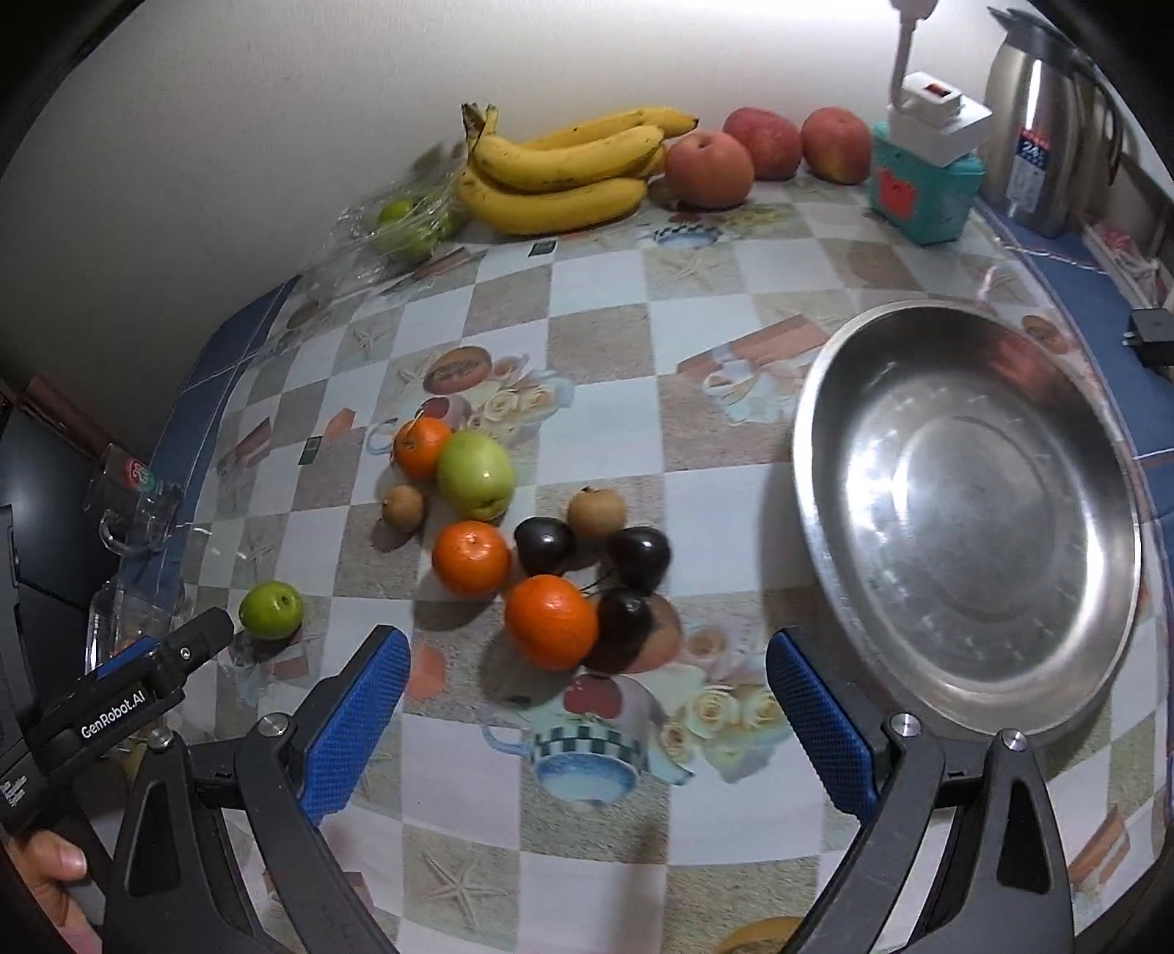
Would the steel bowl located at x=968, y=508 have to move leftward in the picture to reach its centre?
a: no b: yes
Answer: b
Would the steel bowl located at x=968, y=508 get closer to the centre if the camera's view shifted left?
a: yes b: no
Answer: b
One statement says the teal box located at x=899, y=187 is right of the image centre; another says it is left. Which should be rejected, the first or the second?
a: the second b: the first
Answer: a
